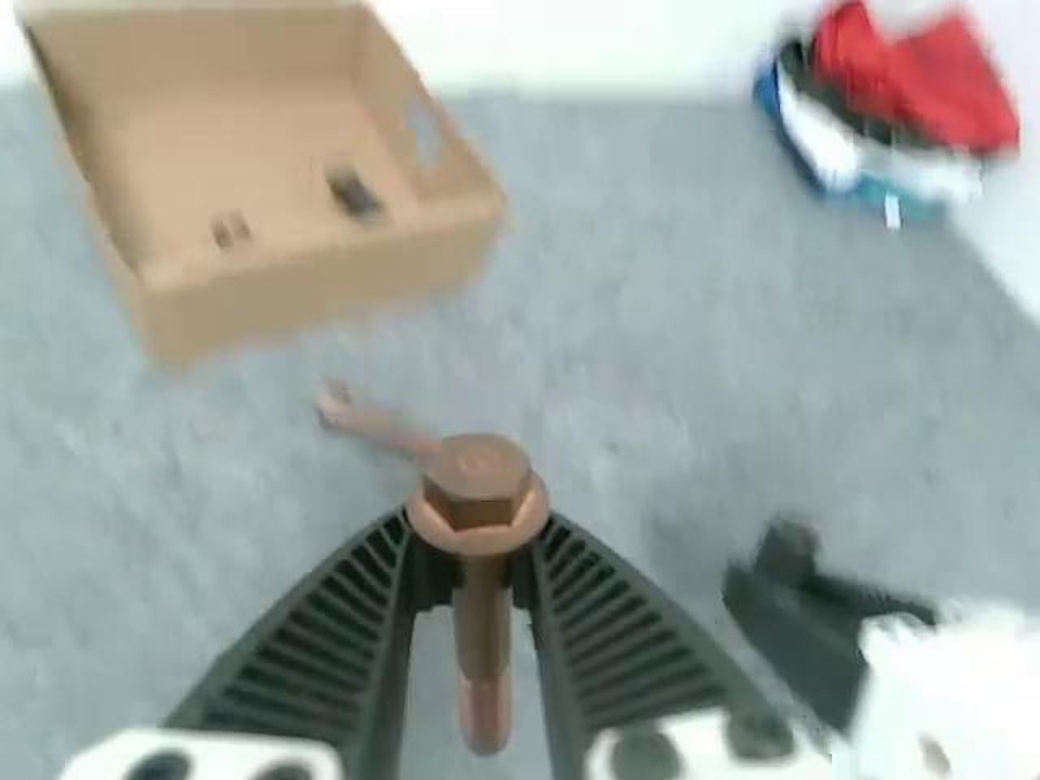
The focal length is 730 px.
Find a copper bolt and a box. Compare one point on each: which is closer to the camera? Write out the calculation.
Copper bolt: pixel (475, 496), depth ~ 11.0 cm
Box: pixel (311, 244), depth ~ 33.9 cm
Depths: 11.0 < 33.9
Answer: copper bolt
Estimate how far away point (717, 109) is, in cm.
65.5
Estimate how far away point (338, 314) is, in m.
0.390
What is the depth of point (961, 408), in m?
0.533
